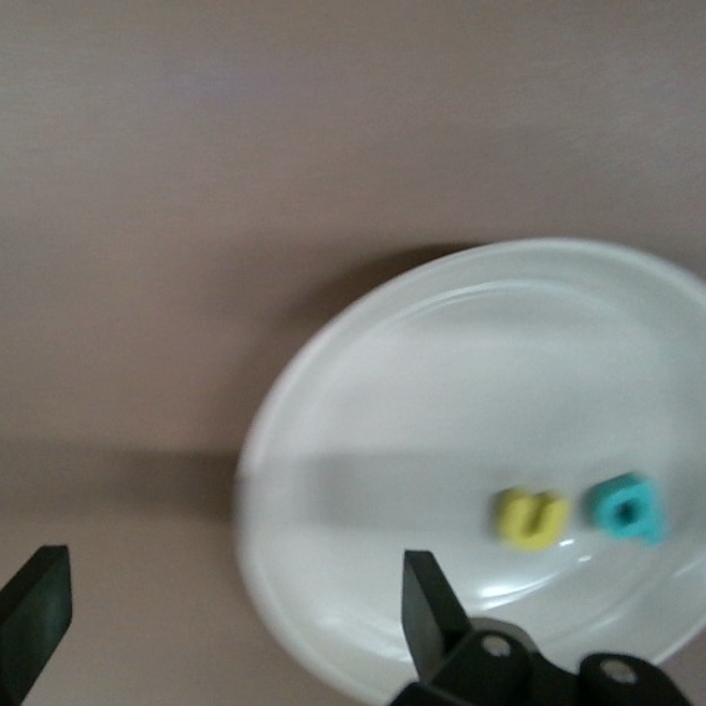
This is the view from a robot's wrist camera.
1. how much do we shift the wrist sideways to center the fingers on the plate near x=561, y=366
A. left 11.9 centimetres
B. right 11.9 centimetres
B.
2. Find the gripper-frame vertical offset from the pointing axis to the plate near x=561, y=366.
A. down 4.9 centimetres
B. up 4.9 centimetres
B.
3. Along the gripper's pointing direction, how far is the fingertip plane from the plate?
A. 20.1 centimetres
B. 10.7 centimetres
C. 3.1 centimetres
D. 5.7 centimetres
D.
